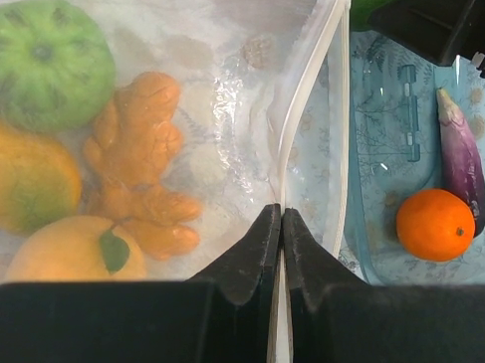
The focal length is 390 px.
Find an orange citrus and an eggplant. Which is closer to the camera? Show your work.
Orange citrus: at (68, 251), depth ≈ 22.1 cm
Eggplant: at (459, 156), depth ≈ 42.7 cm
Compare the depths: 22.1 < 42.7
Closer to the camera: orange citrus
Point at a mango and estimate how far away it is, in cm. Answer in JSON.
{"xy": [19, 175], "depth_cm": 22.9}
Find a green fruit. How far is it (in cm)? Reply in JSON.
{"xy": [39, 63], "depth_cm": 22.7}
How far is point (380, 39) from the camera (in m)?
0.40
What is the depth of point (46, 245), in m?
0.22
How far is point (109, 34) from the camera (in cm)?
29.0
